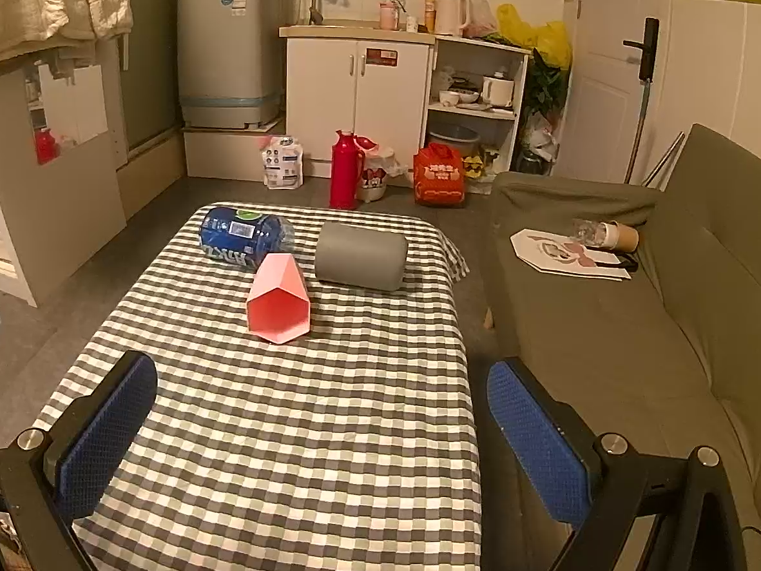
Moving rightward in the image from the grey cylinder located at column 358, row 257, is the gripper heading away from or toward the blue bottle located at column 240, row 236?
away from
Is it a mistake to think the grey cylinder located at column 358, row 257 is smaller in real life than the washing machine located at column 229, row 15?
no
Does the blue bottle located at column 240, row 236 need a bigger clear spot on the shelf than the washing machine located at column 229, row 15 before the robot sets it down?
no
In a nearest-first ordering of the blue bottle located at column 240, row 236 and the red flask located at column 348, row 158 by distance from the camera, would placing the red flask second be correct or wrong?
correct
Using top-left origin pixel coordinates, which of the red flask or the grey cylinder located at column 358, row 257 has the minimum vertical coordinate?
the red flask
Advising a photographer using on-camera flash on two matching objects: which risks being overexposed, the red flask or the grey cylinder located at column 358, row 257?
the grey cylinder
